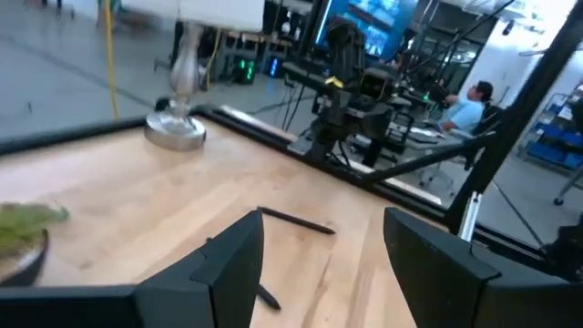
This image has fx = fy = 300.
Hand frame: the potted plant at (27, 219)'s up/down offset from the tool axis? down 7.5 centimeters
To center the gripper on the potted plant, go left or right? left
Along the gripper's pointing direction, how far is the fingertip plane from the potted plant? ~12.8 centimeters
